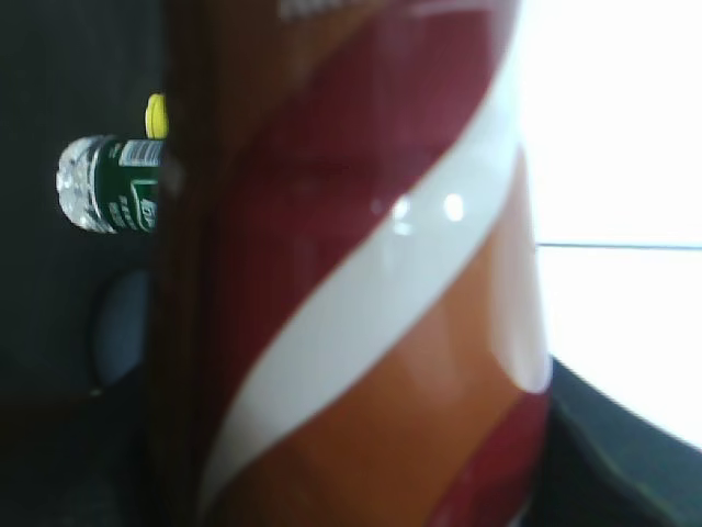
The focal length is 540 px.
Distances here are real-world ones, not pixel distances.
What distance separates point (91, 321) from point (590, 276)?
419 mm

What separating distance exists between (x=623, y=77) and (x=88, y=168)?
0.456 meters

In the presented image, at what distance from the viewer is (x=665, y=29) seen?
0.491m

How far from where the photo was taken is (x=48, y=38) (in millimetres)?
234

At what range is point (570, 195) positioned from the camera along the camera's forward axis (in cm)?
49.1

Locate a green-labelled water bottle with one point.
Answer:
[110, 184]

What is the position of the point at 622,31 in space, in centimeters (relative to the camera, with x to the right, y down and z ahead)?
(24.3, -19.2, 49.1)

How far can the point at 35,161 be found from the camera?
221 mm

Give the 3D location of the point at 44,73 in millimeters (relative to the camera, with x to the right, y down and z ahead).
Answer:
(-131, -72, 230)

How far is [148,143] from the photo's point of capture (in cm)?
25.0

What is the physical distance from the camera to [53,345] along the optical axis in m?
0.225

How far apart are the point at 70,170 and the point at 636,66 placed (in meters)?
0.475

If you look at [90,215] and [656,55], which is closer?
[90,215]

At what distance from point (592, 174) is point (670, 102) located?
0.097 m

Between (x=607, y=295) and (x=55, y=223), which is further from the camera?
(x=607, y=295)

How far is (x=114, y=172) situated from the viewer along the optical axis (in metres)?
0.240

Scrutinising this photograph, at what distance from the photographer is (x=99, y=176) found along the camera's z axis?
241 millimetres
